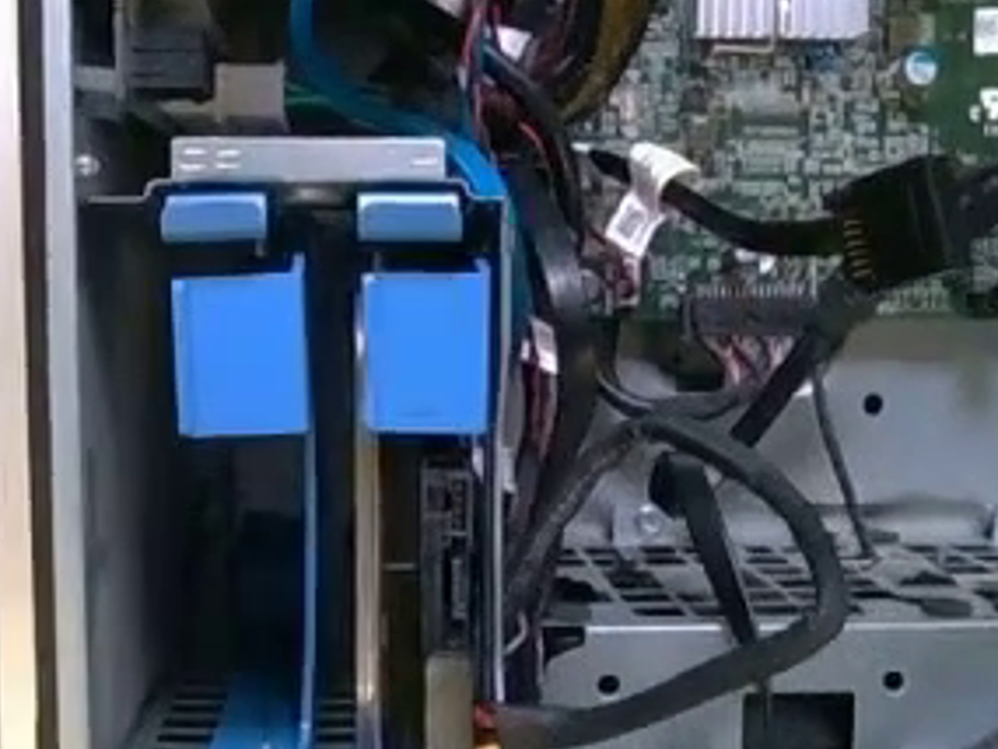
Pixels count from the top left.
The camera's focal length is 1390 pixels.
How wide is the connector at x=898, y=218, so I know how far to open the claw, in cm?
1.5cm
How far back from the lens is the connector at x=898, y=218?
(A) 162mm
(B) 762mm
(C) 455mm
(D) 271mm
(A)
